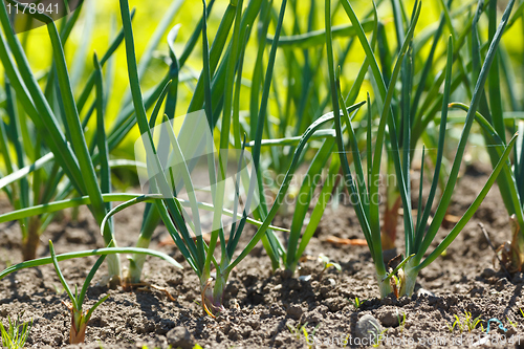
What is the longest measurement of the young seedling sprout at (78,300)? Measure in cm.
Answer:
~10.0 cm
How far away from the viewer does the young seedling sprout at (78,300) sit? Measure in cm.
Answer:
~59.9 cm
